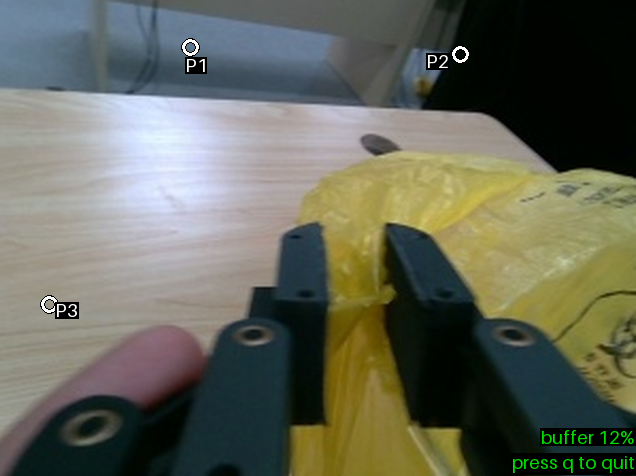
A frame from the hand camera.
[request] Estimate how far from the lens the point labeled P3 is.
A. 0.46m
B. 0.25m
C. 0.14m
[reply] B
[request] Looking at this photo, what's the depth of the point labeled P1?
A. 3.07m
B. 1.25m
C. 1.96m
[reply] C
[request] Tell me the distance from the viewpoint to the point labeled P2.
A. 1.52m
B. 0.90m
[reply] A
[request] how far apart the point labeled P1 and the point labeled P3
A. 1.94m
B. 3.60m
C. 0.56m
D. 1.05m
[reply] A
